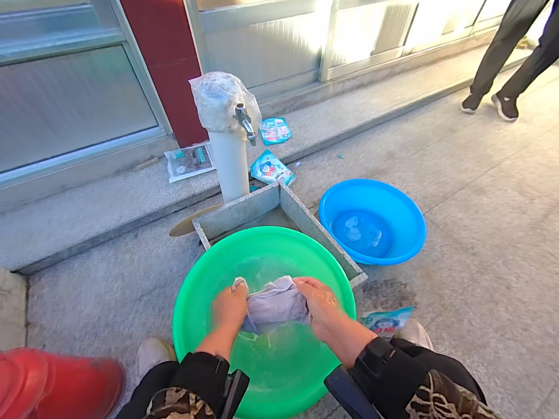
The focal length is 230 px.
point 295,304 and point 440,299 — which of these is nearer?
point 295,304

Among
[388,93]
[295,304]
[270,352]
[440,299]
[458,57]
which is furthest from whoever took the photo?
[458,57]

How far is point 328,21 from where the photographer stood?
116.5 centimetres

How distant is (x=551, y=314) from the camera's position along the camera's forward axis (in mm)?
778

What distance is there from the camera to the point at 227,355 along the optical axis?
0.37 metres

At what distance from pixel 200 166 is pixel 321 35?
91.4 cm

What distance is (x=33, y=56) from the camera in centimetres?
70.4

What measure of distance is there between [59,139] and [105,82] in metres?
0.28

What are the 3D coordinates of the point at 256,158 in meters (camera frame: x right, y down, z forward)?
(-0.116, -0.252, 1.163)

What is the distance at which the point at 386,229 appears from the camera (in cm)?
96.2

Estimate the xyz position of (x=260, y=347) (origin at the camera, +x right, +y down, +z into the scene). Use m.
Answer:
(-0.044, 0.313, 0.533)

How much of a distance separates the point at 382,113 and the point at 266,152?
2.521ft

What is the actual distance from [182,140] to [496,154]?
5.749 feet

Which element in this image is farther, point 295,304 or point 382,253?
point 382,253

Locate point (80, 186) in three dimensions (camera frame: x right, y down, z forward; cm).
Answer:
(-85.3, -9.9, 100.7)

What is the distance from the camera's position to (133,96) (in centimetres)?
97.4

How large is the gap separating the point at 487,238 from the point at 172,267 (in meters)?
1.25

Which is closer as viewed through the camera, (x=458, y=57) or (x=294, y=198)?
(x=294, y=198)

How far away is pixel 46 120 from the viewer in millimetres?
840

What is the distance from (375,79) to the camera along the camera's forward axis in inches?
62.67

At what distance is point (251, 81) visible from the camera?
1.16 meters

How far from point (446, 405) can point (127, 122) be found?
128.6cm

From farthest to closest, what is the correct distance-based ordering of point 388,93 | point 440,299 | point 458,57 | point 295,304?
point 458,57, point 388,93, point 440,299, point 295,304
